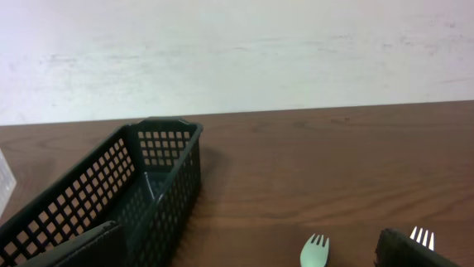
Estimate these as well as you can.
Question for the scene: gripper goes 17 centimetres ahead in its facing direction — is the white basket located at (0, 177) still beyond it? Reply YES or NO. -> YES
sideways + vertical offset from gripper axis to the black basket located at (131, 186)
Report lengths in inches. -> left: 7, then down: 6
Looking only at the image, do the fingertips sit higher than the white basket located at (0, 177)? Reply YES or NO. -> NO
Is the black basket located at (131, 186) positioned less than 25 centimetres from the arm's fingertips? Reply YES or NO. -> NO
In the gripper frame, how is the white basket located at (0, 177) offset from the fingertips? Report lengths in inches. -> left: 14, then down: 5, then forward: 10
